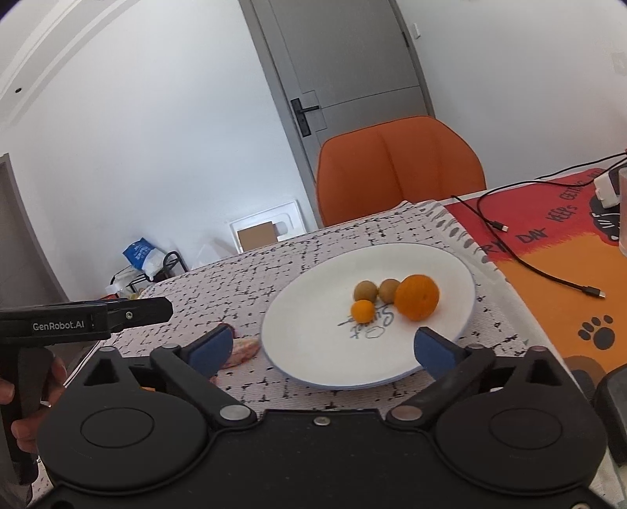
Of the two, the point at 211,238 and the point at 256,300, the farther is the point at 211,238.
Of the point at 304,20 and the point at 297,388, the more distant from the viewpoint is the point at 304,20.
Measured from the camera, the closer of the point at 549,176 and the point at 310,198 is the point at 549,176.
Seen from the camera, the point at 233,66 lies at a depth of 1.42m.
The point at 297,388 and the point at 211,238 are 1.83m apart.
